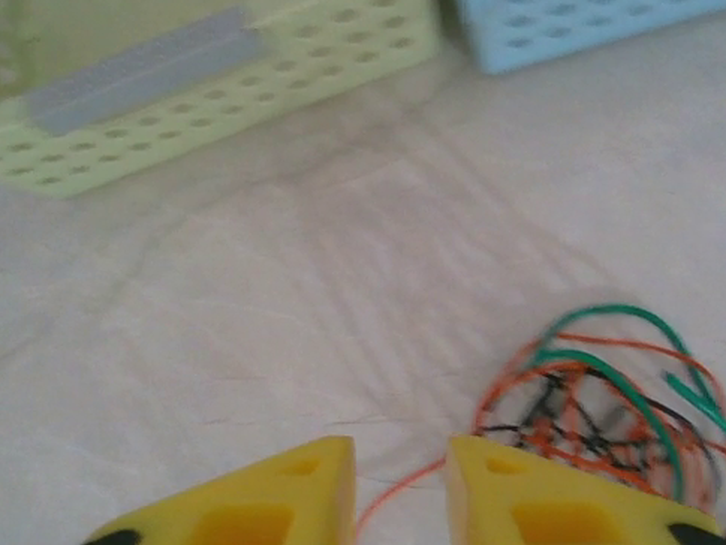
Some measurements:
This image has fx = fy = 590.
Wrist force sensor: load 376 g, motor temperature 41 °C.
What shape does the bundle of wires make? A tangled, loose coil
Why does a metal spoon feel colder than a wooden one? Metal conducts heat away from your hand faster than wood does.
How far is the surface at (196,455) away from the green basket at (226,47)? My estimate is 16.0 cm.
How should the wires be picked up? Grip the bundle gently and lift slowly so that loose strands don't snag.
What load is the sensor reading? 376 g
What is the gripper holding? Nothing visible between its jaws
